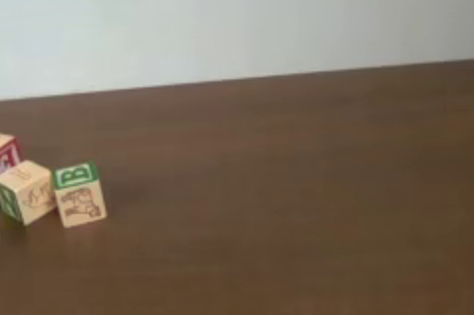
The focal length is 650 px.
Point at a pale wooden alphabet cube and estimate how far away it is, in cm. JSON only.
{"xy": [24, 191], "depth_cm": 43.5}
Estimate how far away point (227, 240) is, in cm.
40.8
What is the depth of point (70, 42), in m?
0.62
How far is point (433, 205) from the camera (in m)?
0.42
